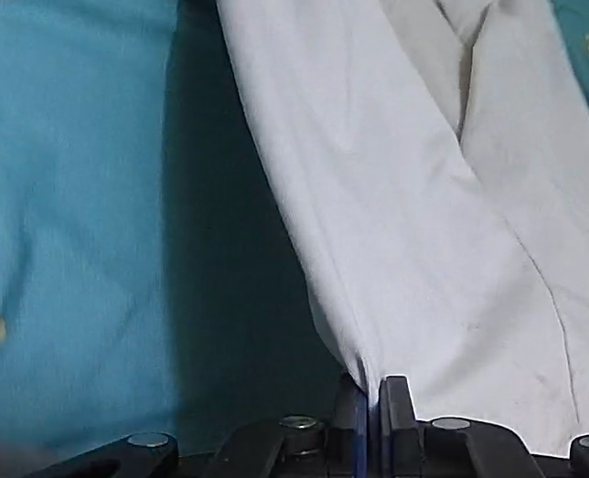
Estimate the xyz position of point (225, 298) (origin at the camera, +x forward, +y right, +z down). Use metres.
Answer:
(0.326, -0.033, 0.028)

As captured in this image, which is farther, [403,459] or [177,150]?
[177,150]

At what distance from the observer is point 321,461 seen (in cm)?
10.6

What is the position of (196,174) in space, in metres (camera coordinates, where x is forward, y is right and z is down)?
(0.332, -0.048, -0.031)

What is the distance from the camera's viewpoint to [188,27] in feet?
1.130

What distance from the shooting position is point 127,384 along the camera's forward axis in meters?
0.288

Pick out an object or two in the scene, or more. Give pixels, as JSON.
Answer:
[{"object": "white shirt", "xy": [413, 104]}]

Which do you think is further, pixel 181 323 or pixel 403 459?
pixel 181 323

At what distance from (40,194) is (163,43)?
101mm

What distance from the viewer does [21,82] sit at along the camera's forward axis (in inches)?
11.32

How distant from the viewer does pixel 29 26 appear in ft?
0.962

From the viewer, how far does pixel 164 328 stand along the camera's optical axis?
0.305 metres

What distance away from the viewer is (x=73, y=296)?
0.285m

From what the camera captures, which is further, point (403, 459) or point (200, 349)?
point (200, 349)

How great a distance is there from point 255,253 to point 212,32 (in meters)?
0.120

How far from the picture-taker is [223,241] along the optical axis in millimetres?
333

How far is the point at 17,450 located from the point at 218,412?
9.5 cm

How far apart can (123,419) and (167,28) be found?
191 millimetres
